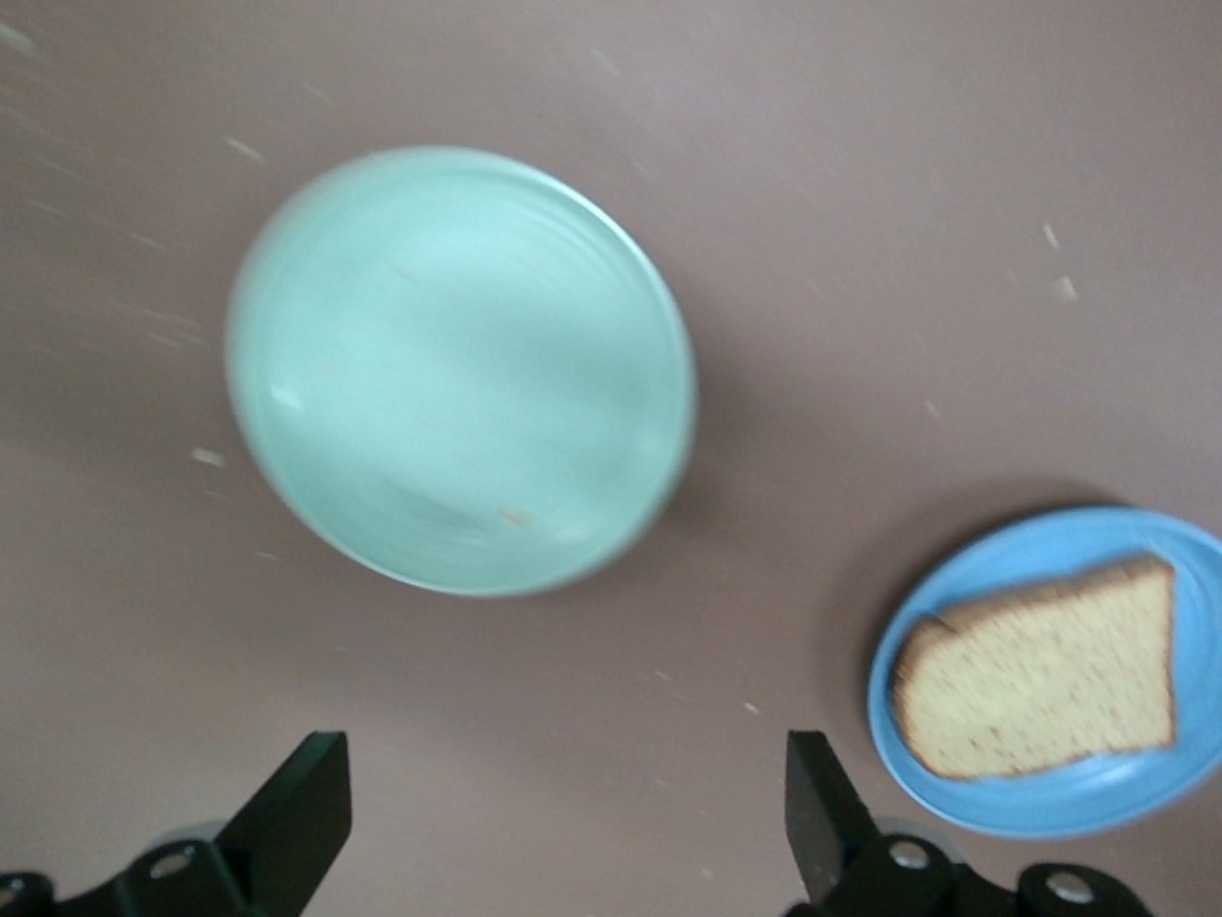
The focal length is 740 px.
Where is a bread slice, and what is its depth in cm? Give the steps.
Location: (1028, 679)
Opposite edges: (894, 701), (1172, 647)
Apparent size = sqrt((1172 - 894)**2 + (701 - 647)**2) = 283 px
Actual size ~ 14.0 cm
Depth = focal length * actual size / apparent size = 740 * 14.0 / 283 = 36.6 cm
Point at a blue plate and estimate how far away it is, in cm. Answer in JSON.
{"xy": [1104, 791], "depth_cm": 40.7}
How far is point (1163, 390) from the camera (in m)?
0.344
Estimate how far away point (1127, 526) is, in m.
0.361
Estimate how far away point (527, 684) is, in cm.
41.4
